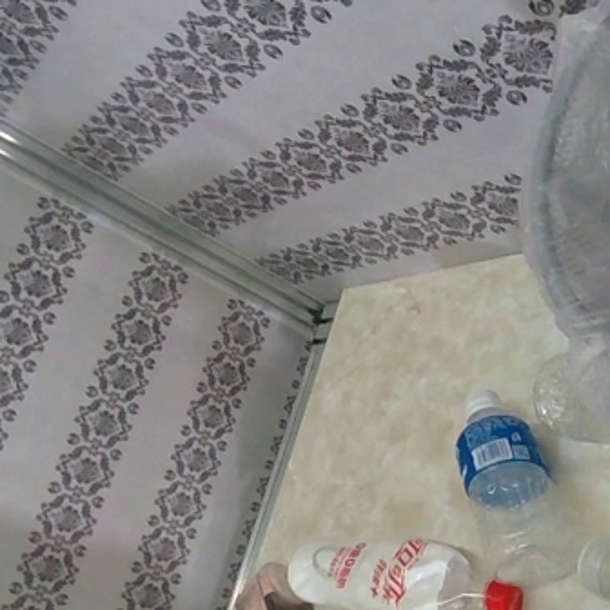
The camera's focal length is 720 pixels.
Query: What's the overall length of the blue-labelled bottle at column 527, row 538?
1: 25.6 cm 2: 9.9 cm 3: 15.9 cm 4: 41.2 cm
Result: 3
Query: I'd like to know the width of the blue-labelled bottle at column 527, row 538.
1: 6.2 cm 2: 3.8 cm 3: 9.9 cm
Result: 1
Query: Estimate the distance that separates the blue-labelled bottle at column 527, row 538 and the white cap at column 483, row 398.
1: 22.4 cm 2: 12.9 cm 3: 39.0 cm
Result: 2
